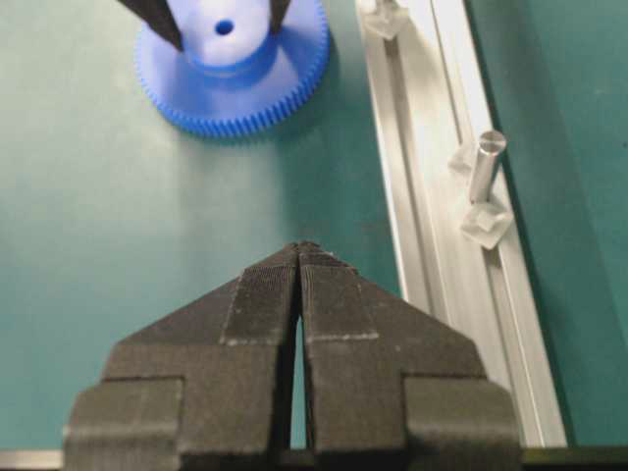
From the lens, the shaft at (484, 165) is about 27.5 cm away.
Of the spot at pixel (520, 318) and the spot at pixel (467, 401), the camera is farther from the spot at pixel (520, 318).
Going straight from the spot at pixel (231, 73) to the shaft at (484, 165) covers 16.6 cm.
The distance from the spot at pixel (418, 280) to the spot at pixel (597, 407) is 10.1 cm.
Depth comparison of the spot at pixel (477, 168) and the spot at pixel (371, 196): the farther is the spot at pixel (371, 196).
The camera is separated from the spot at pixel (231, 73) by 36.9 cm.
